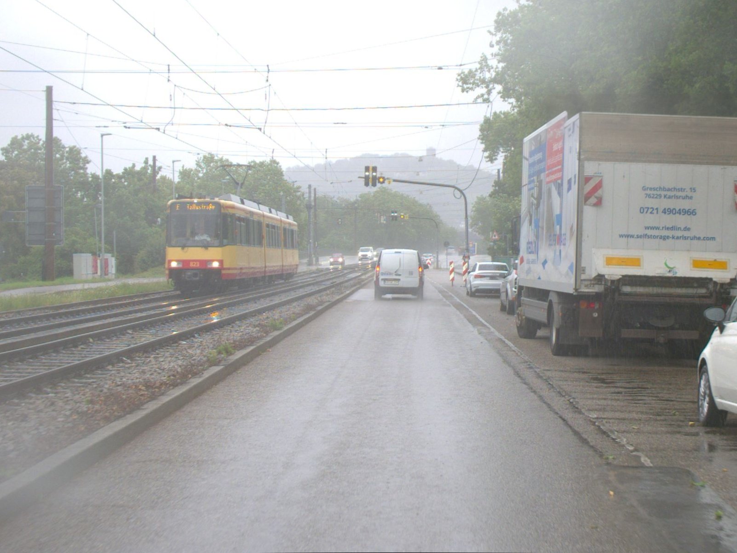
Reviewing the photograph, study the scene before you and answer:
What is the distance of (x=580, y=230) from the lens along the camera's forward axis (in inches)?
904

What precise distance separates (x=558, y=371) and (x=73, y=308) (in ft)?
78.1

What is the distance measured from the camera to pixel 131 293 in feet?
177

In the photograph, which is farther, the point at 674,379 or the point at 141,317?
the point at 141,317

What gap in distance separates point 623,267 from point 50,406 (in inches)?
387

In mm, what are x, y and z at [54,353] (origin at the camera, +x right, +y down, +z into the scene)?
(-4697, 1147, 23692)

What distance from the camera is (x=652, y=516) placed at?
867 inches

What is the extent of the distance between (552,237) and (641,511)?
5918 mm

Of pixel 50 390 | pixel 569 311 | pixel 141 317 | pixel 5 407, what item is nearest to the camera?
pixel 5 407

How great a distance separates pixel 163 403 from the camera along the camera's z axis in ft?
47.7

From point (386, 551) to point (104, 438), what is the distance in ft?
13.5

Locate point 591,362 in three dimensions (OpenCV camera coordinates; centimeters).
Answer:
(334, 128, 2360)

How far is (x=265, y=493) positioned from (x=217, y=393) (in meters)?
7.25

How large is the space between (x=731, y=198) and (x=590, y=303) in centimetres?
246

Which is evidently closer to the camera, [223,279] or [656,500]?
[656,500]

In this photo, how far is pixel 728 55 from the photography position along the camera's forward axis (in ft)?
117

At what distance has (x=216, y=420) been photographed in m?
14.4

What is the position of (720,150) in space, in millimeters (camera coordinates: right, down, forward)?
(4945, -1753, 22140)

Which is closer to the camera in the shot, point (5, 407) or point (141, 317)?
point (5, 407)

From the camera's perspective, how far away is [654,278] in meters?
22.0

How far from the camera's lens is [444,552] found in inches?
322

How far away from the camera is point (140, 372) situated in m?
19.0

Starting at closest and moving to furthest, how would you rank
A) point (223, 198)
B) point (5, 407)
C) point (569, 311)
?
point (5, 407) < point (569, 311) < point (223, 198)
